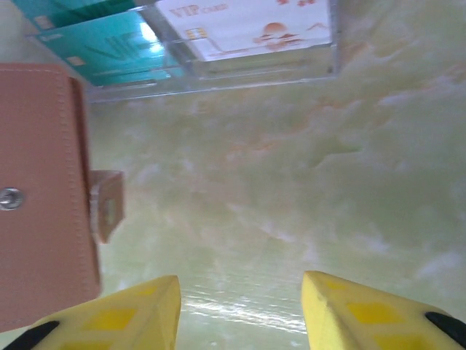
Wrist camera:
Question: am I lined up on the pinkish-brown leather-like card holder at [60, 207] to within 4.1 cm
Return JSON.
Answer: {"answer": false}

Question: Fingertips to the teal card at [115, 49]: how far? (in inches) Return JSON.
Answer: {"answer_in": 6.8}

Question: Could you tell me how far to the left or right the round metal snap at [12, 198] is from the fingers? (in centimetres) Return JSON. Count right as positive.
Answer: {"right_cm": -8.8}

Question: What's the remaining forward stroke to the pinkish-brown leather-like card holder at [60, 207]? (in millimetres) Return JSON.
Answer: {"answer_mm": 30}

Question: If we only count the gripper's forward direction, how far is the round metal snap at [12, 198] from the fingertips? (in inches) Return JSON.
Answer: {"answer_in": 1.0}

